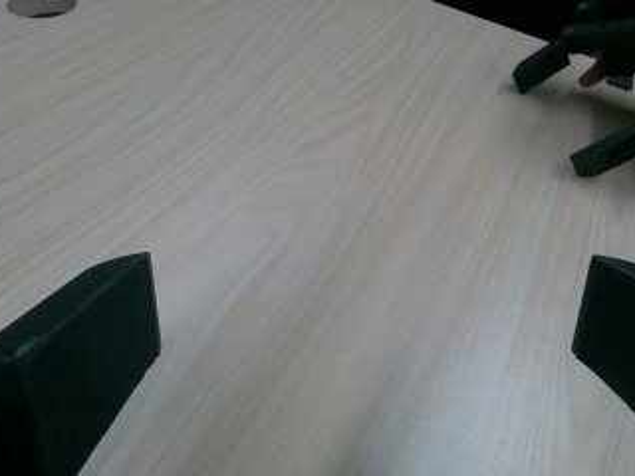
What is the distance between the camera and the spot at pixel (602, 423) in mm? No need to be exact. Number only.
179
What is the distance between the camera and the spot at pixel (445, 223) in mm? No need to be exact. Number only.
242
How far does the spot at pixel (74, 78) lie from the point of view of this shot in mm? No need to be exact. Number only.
291
